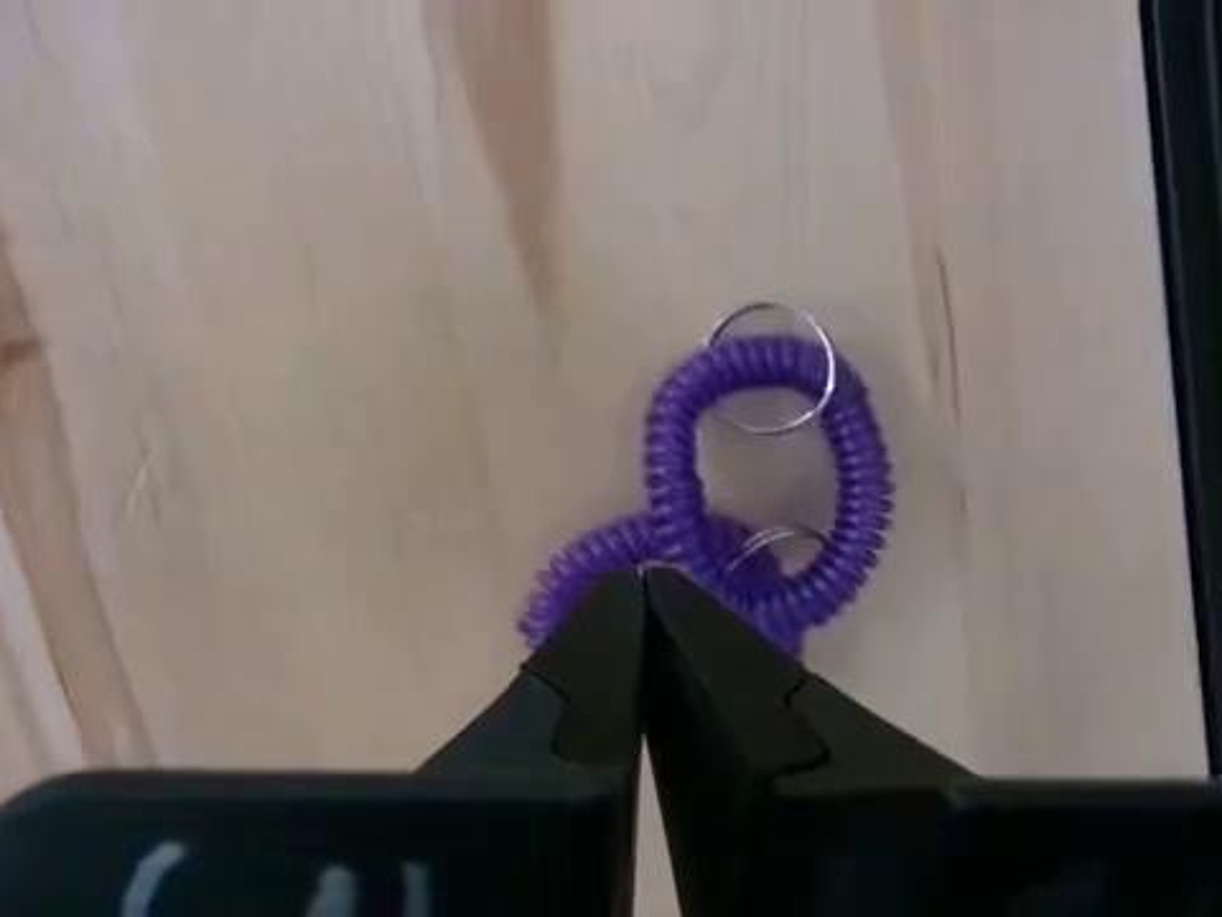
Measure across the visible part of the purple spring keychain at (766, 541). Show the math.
Physical span ≈ 4.9 cm
Edge pixels: (645, 465), (854, 597)
Span in the image = sqrt((854 - 645)^2 + (597 - 465)^2) = 247 px
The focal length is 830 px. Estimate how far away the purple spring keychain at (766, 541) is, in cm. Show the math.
Depth = focal length * physical span / span in the image = 830 * 4.9 / 247 = 16.5 cm
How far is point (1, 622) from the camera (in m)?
0.16
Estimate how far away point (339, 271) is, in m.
0.15
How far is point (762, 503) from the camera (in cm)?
16.7
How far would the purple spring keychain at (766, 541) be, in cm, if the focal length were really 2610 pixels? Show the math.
Depth = focal length * physical span / span in the image = 2610 * 4.9 / 247 = 51.8 cm
